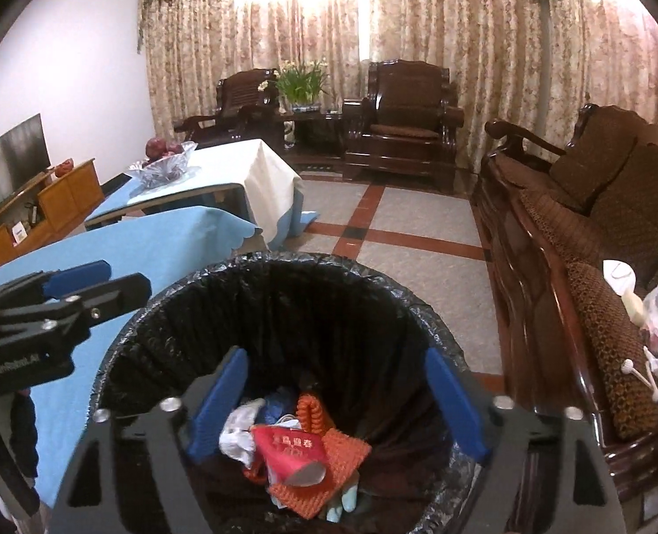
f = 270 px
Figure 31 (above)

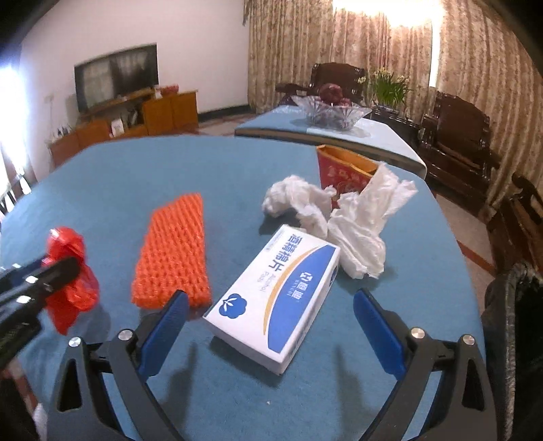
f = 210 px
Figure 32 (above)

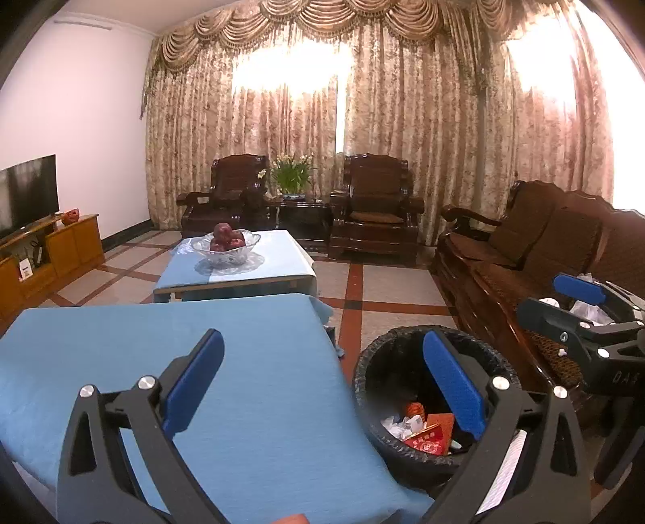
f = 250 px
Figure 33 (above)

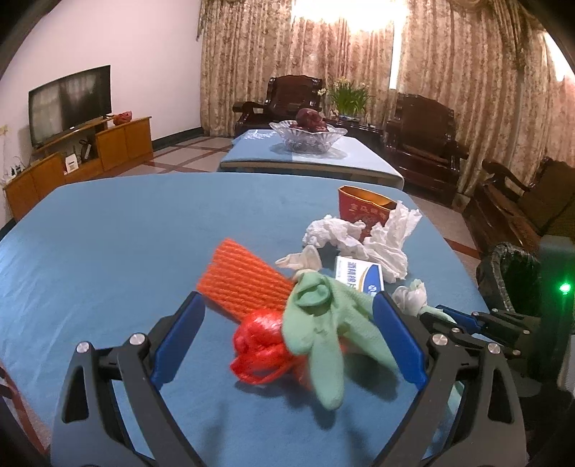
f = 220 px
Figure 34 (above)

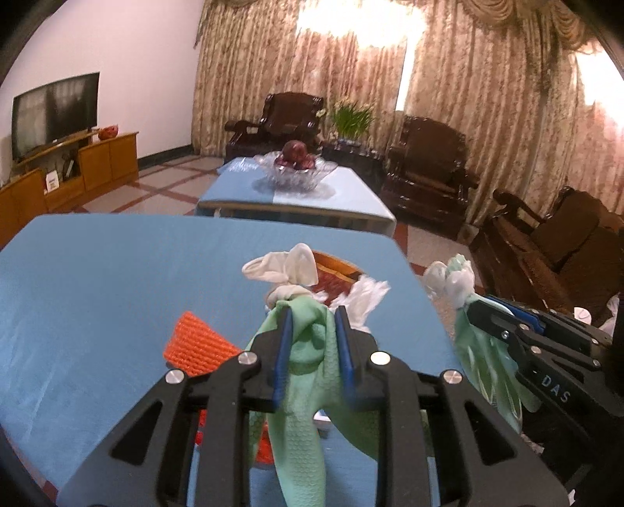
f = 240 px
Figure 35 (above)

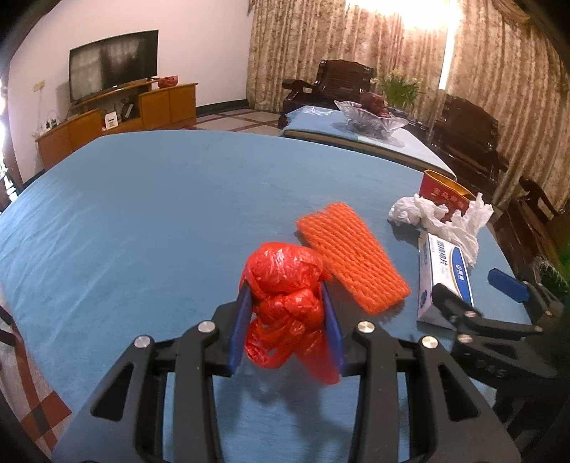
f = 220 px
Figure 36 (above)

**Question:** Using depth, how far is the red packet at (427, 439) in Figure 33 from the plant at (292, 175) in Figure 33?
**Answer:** 228 centimetres

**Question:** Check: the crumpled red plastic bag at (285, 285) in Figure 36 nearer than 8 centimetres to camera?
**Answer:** no

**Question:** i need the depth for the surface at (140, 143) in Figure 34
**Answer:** 217 centimetres

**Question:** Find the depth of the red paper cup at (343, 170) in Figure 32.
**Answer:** 20 centimetres

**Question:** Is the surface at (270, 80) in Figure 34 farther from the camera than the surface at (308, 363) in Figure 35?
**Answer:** yes

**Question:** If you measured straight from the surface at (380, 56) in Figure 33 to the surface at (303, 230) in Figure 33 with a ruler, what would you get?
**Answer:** 232 centimetres

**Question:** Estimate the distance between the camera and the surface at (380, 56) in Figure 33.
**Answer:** 210 centimetres

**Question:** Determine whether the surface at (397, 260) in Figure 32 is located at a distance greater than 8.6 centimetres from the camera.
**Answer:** yes

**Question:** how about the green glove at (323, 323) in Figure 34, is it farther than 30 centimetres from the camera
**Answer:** no

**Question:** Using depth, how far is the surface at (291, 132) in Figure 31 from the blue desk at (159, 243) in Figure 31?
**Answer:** 226 centimetres

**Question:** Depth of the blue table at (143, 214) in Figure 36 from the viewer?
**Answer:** 25 centimetres

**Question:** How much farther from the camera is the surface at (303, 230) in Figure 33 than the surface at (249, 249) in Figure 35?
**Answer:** 206 centimetres

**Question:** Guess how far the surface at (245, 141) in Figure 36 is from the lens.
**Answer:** 47 centimetres

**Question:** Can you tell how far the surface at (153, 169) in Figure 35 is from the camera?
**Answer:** 256 centimetres

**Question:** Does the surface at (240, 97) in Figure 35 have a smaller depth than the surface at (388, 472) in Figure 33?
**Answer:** no

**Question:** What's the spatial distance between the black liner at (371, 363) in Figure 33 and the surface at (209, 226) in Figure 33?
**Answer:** 233 centimetres

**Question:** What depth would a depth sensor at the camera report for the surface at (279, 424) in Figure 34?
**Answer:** 13 centimetres

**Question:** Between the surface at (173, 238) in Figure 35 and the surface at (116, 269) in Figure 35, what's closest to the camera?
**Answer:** the surface at (116, 269) in Figure 35

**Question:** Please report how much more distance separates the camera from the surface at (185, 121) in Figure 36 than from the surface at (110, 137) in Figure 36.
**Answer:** 183 centimetres

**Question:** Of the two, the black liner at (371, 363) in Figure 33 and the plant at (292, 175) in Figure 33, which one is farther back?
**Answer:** the plant

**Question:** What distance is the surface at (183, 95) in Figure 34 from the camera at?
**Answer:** 279 centimetres

